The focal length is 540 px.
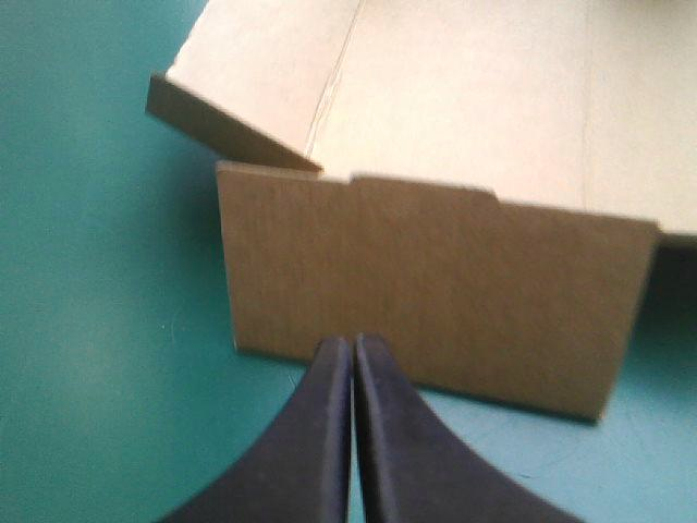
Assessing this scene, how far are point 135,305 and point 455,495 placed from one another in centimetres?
26.4

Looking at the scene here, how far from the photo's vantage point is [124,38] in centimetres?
43.9

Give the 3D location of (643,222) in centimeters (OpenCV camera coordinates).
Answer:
(11.2, -0.4, 20.4)

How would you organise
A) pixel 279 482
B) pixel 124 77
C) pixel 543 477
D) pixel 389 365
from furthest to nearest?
pixel 124 77 > pixel 543 477 > pixel 389 365 > pixel 279 482

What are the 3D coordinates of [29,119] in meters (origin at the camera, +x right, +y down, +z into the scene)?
(-0.221, -0.081, 0.383)

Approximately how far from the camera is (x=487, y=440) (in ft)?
0.820

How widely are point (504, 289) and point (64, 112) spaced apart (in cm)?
32.9

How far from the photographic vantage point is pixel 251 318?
269mm

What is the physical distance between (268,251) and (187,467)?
104 mm

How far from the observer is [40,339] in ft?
0.932

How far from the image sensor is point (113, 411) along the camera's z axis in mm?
260

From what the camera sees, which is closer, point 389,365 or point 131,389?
point 389,365

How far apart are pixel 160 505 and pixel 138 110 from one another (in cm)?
26.5

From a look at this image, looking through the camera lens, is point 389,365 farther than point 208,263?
No

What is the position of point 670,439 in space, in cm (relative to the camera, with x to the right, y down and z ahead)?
(14.9, 9.4, 24.8)

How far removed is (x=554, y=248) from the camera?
0.215 metres

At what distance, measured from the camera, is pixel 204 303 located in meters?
0.294

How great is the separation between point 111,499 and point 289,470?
0.693ft

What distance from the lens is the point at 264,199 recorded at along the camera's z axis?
0.762 ft

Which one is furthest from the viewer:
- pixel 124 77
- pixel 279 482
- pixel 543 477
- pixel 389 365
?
pixel 124 77

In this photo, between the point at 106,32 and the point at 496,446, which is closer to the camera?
the point at 496,446

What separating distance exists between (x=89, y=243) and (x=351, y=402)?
0.878 feet

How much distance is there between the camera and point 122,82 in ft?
1.333
